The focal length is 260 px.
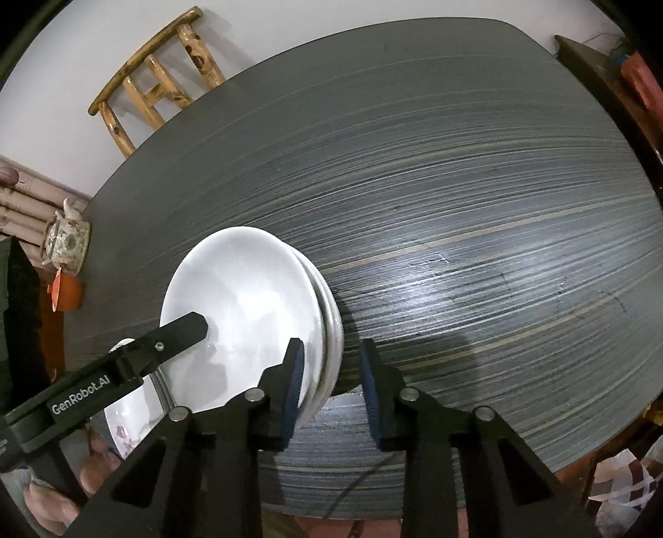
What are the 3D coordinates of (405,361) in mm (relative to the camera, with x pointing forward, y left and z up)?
(160, -50, -54)

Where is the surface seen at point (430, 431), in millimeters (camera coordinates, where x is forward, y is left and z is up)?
(59, -28, -43)

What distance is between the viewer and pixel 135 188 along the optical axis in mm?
331

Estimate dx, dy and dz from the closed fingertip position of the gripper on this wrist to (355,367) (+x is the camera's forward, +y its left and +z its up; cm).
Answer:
(4.0, -1.6, -2.4)

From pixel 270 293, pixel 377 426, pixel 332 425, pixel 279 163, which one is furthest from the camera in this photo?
pixel 279 163

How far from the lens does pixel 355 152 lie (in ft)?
0.67

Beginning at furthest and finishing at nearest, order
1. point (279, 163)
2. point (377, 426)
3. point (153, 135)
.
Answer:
1. point (153, 135)
2. point (279, 163)
3. point (377, 426)

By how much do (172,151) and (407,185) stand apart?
35.6 cm

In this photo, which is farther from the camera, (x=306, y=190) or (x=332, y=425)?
(x=306, y=190)

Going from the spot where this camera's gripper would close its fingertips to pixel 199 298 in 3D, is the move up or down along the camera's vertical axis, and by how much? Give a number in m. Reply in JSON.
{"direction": "up", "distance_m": 0.025}

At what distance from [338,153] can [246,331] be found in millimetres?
166

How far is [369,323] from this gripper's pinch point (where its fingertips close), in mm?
51

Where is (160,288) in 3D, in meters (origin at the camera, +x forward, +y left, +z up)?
(0.249, 0.194, -0.010)

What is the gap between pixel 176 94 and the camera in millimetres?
387

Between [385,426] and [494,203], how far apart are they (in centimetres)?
17.5

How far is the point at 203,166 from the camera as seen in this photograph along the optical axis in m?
0.27

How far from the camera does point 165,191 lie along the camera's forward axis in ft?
0.94

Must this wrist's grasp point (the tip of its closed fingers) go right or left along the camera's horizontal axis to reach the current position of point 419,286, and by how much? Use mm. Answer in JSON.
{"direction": "right", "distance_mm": 60}

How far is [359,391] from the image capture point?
16.6cm

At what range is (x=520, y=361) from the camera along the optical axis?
134 millimetres

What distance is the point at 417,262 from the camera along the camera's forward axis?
0.559ft

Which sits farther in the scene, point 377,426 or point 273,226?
point 273,226

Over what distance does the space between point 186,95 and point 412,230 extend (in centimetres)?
60.2

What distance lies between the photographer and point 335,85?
0.23 metres

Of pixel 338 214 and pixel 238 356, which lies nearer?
pixel 238 356

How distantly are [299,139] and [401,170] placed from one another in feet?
0.35

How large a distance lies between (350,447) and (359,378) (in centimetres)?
5.5
